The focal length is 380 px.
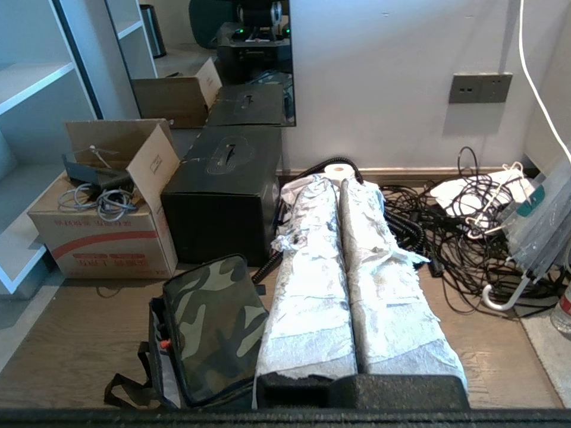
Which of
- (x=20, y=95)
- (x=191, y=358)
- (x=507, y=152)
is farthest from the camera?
(x=507, y=152)

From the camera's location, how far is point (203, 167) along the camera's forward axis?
3.380 feet

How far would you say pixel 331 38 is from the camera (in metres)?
1.067

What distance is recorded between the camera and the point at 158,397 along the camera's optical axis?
63.7 centimetres

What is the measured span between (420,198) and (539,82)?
485 millimetres

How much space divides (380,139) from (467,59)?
33.8 cm

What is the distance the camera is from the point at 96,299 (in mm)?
1021

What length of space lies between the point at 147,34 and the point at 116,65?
0.143 meters

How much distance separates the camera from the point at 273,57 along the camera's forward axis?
1.107m

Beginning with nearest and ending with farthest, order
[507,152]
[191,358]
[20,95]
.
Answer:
[191,358], [20,95], [507,152]

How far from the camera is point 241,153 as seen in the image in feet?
3.534

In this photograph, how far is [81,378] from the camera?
84.6 centimetres

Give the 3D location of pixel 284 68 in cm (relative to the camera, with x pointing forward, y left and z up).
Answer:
(112.5, 0.3, 42.6)

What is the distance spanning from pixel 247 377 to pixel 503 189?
3.179 feet

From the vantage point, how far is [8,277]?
2.986 ft

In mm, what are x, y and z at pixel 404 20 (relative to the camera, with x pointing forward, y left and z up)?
(1029, -325, 529)

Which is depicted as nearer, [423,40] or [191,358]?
[191,358]

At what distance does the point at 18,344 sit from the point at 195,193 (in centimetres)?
54.9

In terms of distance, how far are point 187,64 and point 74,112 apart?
16.00 inches

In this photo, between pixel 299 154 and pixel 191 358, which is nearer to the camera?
pixel 191 358

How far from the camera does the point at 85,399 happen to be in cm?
81.0

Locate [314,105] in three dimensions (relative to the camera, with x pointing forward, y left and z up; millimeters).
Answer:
(1192, -93, 337)

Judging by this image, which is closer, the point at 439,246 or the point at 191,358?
the point at 191,358
